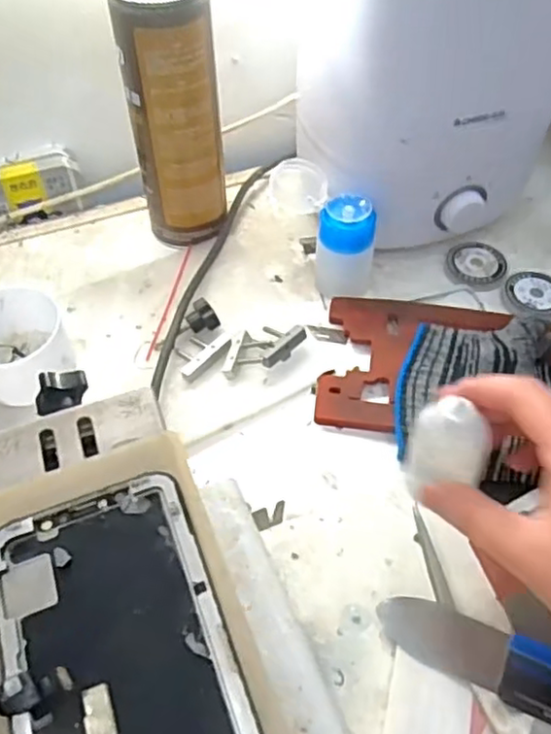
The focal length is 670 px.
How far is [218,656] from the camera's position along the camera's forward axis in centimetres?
21.2

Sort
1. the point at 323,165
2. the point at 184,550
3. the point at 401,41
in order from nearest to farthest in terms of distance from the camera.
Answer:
the point at 184,550, the point at 401,41, the point at 323,165

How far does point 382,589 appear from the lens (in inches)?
14.87

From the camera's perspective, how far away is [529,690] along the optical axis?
0.337 meters

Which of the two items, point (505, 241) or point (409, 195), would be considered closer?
point (409, 195)

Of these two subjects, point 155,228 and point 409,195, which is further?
point 155,228

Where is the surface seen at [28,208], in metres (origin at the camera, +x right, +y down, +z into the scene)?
(-0.205, -0.132, 0.550)

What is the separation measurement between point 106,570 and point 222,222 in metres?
0.360

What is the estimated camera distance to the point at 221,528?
0.312m

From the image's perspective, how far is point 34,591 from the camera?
0.743 ft

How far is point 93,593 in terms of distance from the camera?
8.89 inches

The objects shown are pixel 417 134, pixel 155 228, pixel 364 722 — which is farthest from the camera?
pixel 155 228

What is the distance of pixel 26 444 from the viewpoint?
265 millimetres

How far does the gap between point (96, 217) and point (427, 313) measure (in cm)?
28.8

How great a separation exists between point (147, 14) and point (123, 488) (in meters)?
0.299

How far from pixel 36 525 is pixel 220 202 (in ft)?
1.138

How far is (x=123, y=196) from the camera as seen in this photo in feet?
1.909

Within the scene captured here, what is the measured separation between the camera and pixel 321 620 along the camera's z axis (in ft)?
1.212

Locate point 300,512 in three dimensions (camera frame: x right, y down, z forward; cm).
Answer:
(1.5, 8.7, 40.6)

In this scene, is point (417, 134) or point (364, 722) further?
point (417, 134)

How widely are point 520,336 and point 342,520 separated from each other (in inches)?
6.73

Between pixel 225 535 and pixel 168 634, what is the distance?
94 mm

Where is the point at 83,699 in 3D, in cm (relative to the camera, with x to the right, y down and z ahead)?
(-5.7, 9.9, 20.4)
